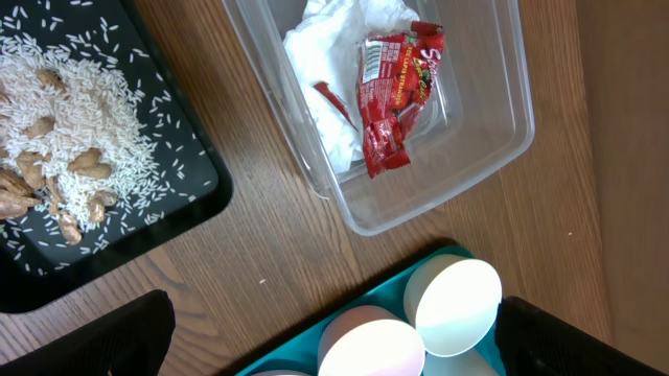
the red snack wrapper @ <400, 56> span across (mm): 59
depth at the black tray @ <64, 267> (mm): 276
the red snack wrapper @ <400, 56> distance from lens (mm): 271
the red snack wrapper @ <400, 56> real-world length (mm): 118
